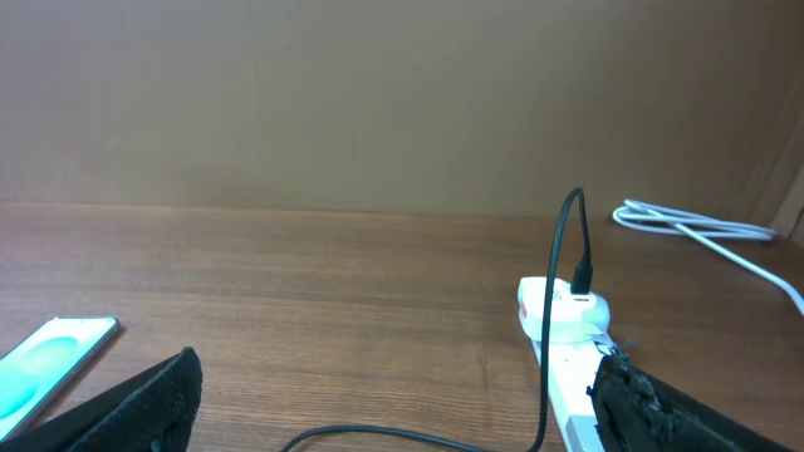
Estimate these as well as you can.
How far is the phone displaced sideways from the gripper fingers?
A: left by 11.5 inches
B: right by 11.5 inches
A
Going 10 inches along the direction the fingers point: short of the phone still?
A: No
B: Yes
A
